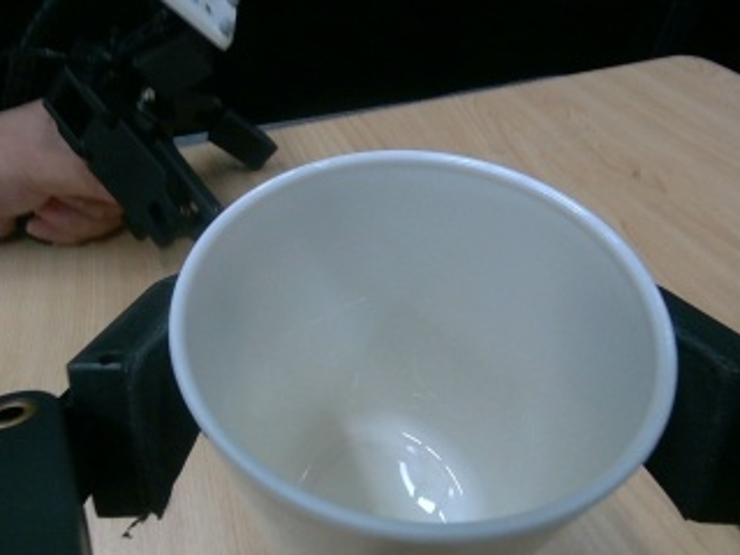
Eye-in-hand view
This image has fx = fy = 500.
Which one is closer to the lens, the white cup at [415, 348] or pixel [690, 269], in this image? The white cup at [415, 348]
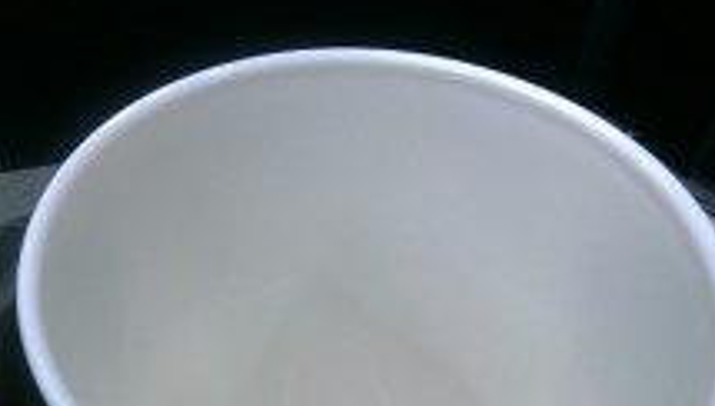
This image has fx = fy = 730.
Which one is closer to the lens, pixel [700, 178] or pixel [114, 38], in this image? Pixel [114, 38]
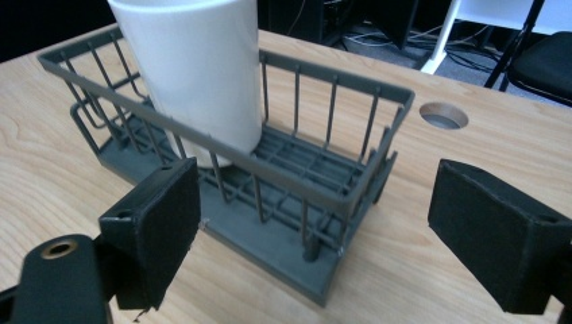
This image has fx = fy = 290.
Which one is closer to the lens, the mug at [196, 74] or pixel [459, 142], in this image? The mug at [196, 74]
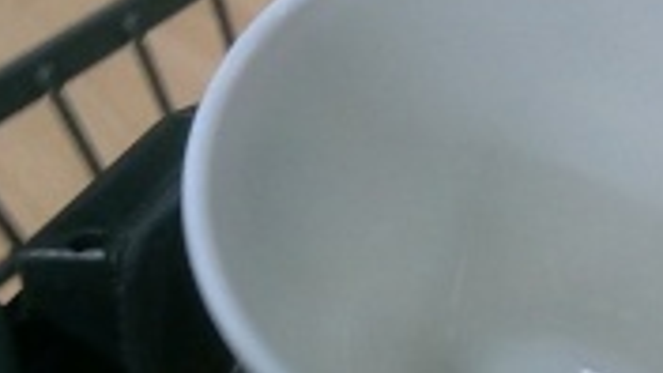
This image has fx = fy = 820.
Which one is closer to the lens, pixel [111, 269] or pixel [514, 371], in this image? Pixel [111, 269]
